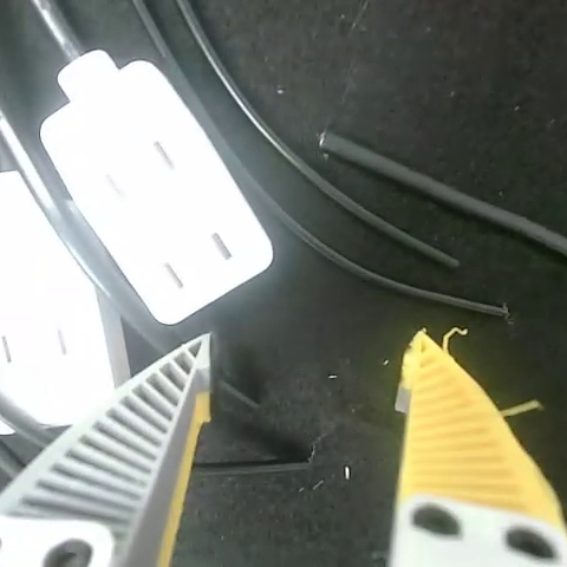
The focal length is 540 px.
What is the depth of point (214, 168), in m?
0.119
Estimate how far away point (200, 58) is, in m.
0.130
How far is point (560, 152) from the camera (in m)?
0.138
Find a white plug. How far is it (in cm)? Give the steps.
Pixel: (145, 176)
Edges: (75, 61), (218, 296)
Size in the image = sqrt((218 - 75)^2 + (296 - 61)^2) = 275 px
Physical size ≈ 6.4 cm
Distance from the camera = focal length * physical size / size in the image = 540 * 6.4 / 275 = 12.6 cm
